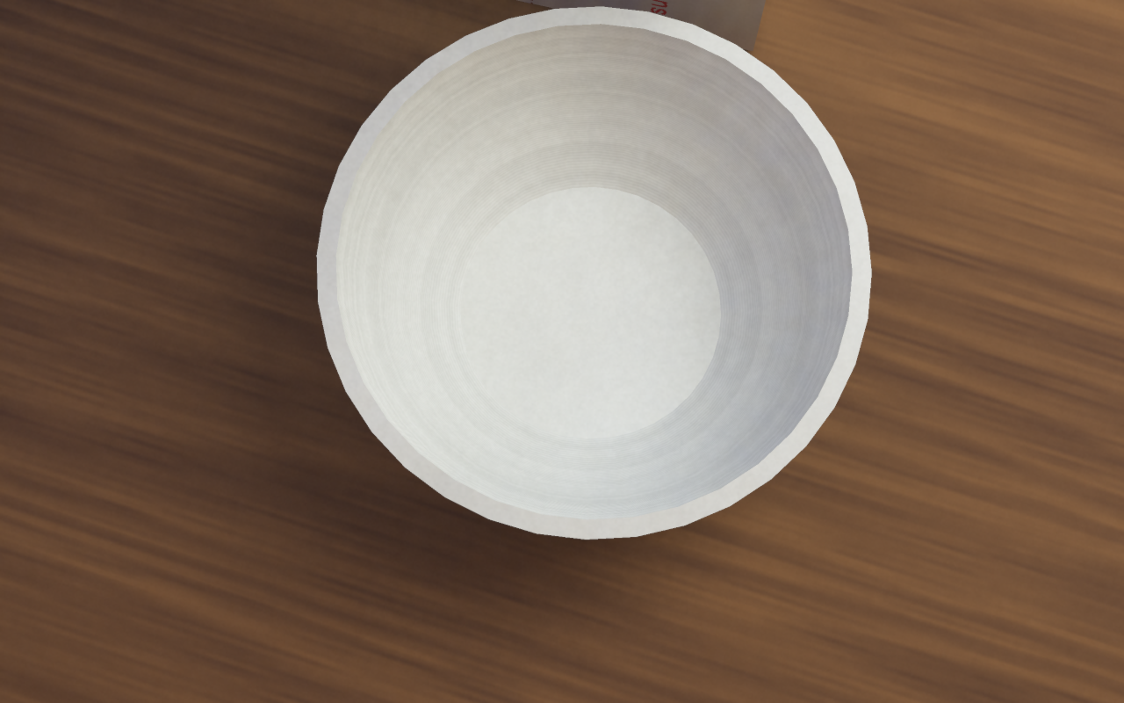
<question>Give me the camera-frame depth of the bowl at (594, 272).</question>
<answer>about 339 mm</answer>
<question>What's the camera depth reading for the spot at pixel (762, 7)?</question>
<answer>about 334 mm</answer>
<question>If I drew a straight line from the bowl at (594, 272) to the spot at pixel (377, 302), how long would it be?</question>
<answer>about 39 mm</answer>
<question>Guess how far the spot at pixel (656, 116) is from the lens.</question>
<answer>about 335 mm</answer>
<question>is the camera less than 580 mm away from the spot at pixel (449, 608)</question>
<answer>yes</answer>
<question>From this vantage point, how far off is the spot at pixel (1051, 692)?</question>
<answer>about 326 mm</answer>
